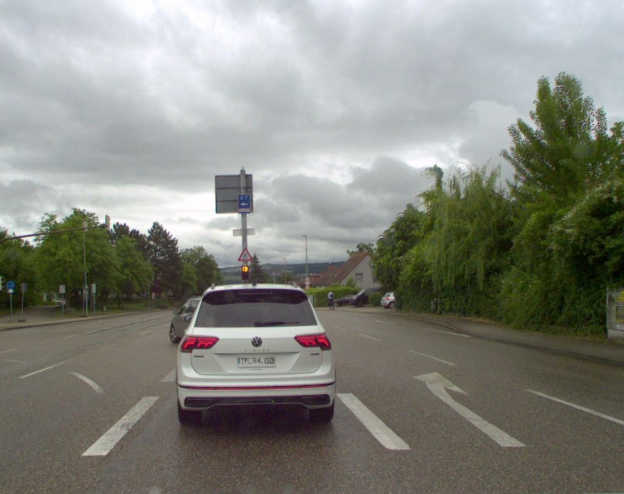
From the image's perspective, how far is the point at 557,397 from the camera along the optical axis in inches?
317

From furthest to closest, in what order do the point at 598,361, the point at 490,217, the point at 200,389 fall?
the point at 490,217, the point at 598,361, the point at 200,389

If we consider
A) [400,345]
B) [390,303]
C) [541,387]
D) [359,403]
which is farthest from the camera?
[390,303]

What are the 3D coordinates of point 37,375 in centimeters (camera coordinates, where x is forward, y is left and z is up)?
(1065, 571, -261)

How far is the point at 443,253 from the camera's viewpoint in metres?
27.3

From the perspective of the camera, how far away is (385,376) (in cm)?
983

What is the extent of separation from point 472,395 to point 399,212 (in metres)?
36.1

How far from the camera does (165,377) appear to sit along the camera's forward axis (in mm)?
9829

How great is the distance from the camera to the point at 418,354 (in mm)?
13443

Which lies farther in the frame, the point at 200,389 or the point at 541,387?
the point at 541,387

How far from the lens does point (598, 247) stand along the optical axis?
48.8 feet

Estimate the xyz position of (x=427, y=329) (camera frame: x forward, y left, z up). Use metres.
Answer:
(22.63, -4.53, -3.37)

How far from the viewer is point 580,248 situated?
16.4m

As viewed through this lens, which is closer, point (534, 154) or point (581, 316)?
point (581, 316)

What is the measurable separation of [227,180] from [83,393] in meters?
21.7

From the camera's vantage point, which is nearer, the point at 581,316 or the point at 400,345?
the point at 400,345

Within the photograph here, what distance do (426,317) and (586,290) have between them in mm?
15765

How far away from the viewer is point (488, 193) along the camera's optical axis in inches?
1079

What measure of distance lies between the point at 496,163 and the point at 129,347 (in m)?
19.0

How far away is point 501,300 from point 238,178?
14.2m

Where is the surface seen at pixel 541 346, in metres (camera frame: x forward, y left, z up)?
(15.06, -5.92, -2.63)

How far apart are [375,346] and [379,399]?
25.1 ft

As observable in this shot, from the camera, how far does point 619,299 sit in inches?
590
